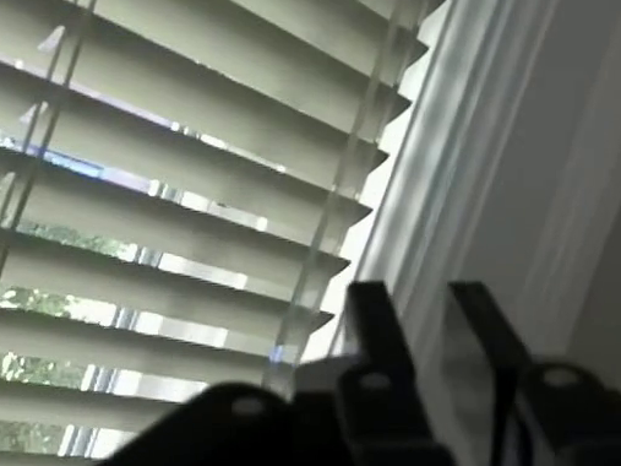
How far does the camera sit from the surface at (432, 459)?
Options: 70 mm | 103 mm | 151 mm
103 mm
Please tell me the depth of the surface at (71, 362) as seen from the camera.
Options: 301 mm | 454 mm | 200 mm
301 mm
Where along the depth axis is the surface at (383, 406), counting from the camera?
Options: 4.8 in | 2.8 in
4.8 in
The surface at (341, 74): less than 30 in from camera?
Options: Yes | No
Yes
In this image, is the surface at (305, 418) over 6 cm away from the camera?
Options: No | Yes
Yes
